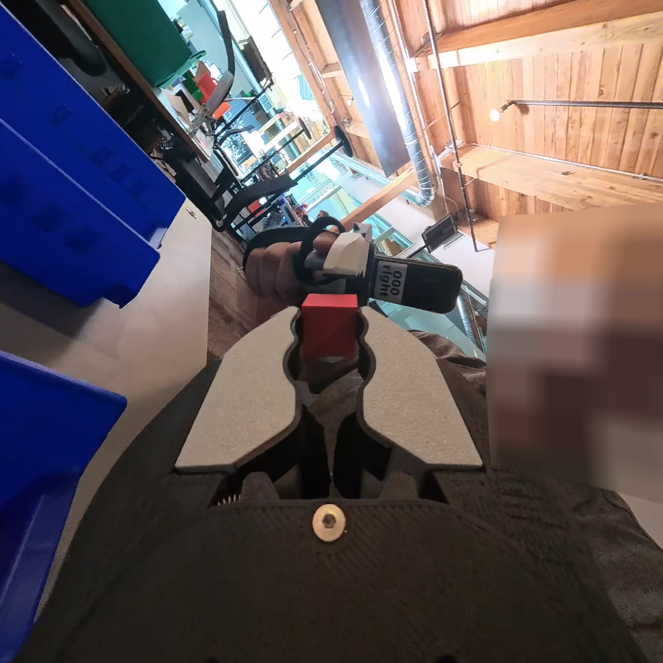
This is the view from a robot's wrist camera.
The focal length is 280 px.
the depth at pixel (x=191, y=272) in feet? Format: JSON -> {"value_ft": 1.7}
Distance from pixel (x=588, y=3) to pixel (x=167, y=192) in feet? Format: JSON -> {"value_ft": 10.8}
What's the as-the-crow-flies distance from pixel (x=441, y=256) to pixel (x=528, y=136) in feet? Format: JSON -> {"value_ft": 5.8}
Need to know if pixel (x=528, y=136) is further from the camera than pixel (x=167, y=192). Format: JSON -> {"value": true}
